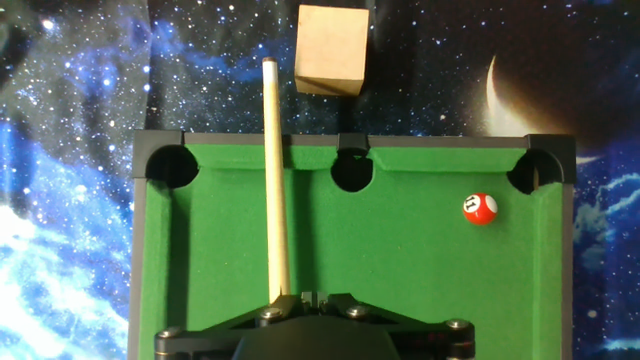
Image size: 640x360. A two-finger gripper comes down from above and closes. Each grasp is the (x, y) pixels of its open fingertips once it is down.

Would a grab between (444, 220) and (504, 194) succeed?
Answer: Yes

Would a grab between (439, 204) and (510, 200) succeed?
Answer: Yes

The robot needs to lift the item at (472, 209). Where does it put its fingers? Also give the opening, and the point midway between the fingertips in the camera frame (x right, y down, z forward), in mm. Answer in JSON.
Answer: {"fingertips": [[471, 237], [478, 179]], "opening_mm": 46, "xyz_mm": [122, 26, 364]}

